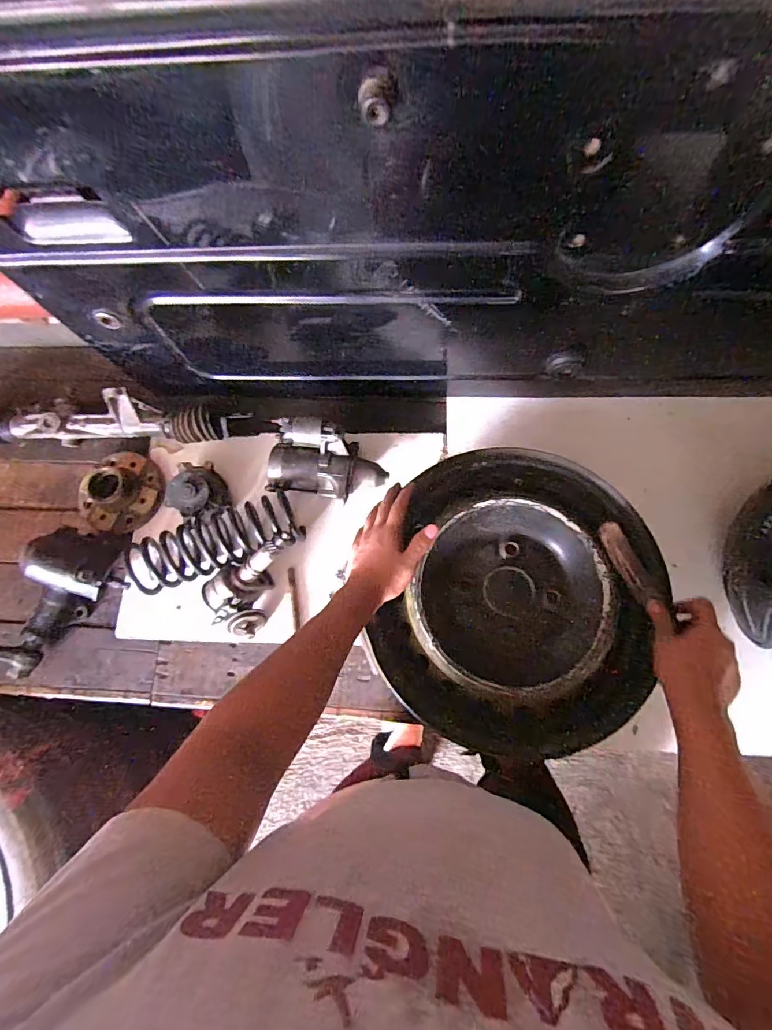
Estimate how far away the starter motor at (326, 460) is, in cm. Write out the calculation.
Opposite edges: (268, 456), (388, 474)
Actual size: about 20.0 cm
Size in pixels = sqrt((388 - 268)^2 + (474 - 456)^2) = 121 px
Focal length: about 450 px
Depth = focal length * actual size / size in pixels = 450 * 20.0 / 121 = 74.4 cm
